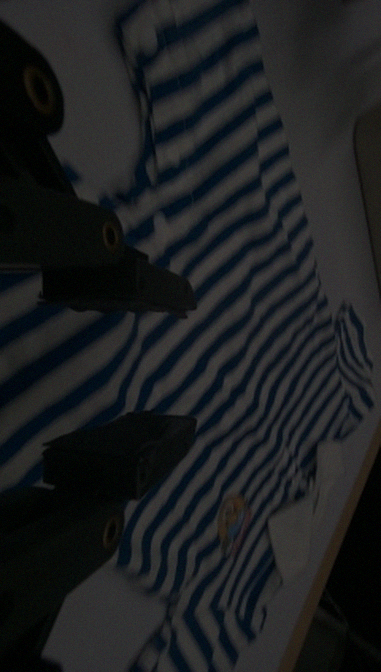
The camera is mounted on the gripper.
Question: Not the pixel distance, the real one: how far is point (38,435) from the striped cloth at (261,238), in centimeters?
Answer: 18.3 centimeters

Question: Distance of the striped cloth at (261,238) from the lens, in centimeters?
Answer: 23.8 centimeters

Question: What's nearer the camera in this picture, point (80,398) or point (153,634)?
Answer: Point (80,398)

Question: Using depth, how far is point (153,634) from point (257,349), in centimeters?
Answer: 19.4 centimeters

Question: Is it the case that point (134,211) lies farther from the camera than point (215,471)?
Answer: No

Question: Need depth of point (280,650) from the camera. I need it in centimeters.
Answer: 32.8 centimeters

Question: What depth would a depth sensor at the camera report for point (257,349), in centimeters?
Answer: 25.5 centimeters

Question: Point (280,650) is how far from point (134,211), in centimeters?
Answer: 41.2 centimeters

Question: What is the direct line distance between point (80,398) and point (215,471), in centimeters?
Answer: 12.8 centimeters

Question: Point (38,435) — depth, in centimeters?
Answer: 13.8 centimeters

